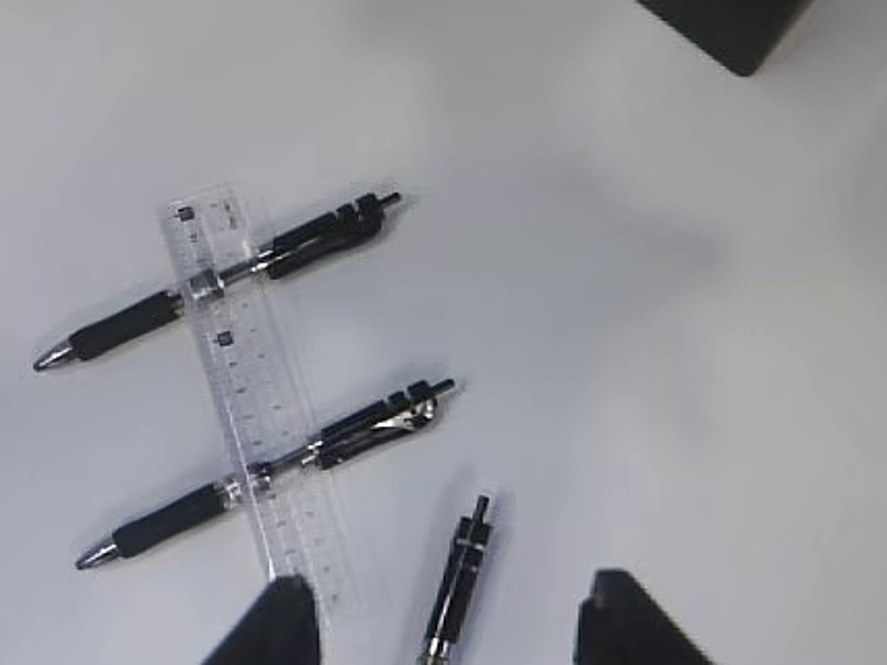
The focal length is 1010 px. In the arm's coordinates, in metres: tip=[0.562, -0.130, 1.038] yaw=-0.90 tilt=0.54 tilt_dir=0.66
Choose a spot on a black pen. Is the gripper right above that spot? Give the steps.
Black pen: pixel (411, 409)
Where the gripper would land: (426, 540)
Offset right in the image ≈ -0.006 m
Offset up in the image ≈ 0.047 m
Image right, in the arm's axes = (cos(yaw), sin(yaw)) = (cos(-0.90), sin(-0.90)) = (0.622, -0.783)
Image up, in the arm's axes = (-sin(yaw), cos(yaw)) = (0.783, 0.622)
Move = offset right × image right + offset up × image up = -0.006 × (0.622, -0.783) + 0.047 × (0.783, 0.622) = (0.033, 0.034) m
Goal = tip + move = (0.562, -0.130) + (0.033, 0.034) = (0.595, -0.096) m
Distance to move = √(0.033² + 0.034²) = 0.047 m
Lined up (within 0.02 m)? 0.047 ≥ 0.02, so no
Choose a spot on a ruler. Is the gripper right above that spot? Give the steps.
Ruler: pixel (264, 409)
Where the gripper would land: (426, 540)
Offset right in the image ≈ -0.060 m
Offset up in the image ≈ 0.049 m
Image right, in the arm's axes = (cos(yaw), sin(yaw)) = (cos(-0.90), sin(-0.90)) = (0.622, -0.783)
Image up, in the arm's axes = (-sin(yaw), cos(yaw)) = (0.783, 0.622)
Move = offset right × image right + offset up × image up = -0.060 × (0.622, -0.783) + 0.049 × (0.783, 0.622) = (0.001, 0.077) m
Goal = tip + move = (0.562, -0.130) + (0.001, 0.077) = (0.563, -0.053) m
Distance to move = √(0.001² + 0.077²) = 0.077 m
Lined up (within 0.02 m)? 0.077 ≥ 0.02, so no
